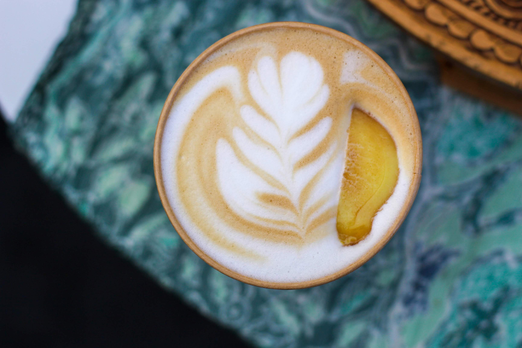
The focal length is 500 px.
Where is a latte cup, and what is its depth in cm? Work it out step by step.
Location: (287, 155)
Edges: (182, 237), (393, 74)
Span in the image = √((393 − 182)² + (237 − 74)²) = 267 px
Real span ≈ 8.5 cm
Depth = focal length × real span / span in the image = 500 × 8.5 / 267 = 15.9 cm
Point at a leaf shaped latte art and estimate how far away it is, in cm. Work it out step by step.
Location: (281, 149)
Edges: (275, 227), (289, 53)
Span in the image = √((289 − 275)² + (227 − 53)²) = 175 px
Real span ≈ 5.6 cm
Depth = focal length × real span / span in the image = 500 × 5.6 / 175 = 16.0 cm
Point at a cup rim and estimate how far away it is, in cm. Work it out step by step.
Location: (374, 247)
Edges: (159, 119), (414, 197)
Span in the image = √((414 − 159)² + (197 − 119)²) = 267 px
Real span ≈ 8.4 cm
Depth = focal length × real span / span in the image = 500 × 8.4 / 267 = 15.7 cm
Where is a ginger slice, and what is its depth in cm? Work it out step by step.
Location: (365, 176)
Edges: (353, 243), (374, 119)
Span in the image = √((374 − 353)² + (243 − 119)²) = 126 px
Real span ≈ 4.1 cm
Depth = focal length × real span / span in the image = 500 × 4.1 / 126 = 16.3 cm
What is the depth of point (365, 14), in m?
0.220
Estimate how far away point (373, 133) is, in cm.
16.2
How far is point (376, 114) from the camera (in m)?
0.162
